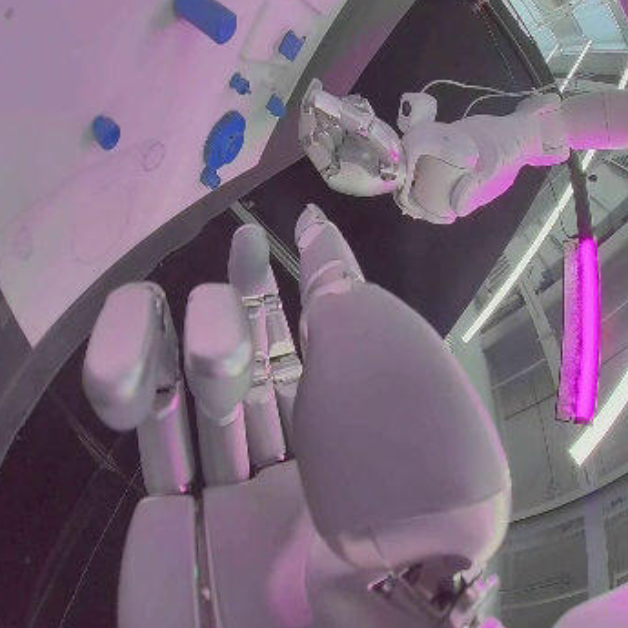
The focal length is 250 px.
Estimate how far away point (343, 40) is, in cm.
34.2
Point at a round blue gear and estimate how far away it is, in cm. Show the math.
Pixel: (224, 142)
Edge pixels: (211, 168), (238, 114)
Apparent span = sqrt((238 - 211)**2 + (168 - 114)**2) = 60 px
Actual span ~ 5.9 cm
Distance = focal length * actual span / apparent span = 250 * 5.9 / 60 = 24.6 cm
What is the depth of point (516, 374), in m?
2.62
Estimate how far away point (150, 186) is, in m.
0.19
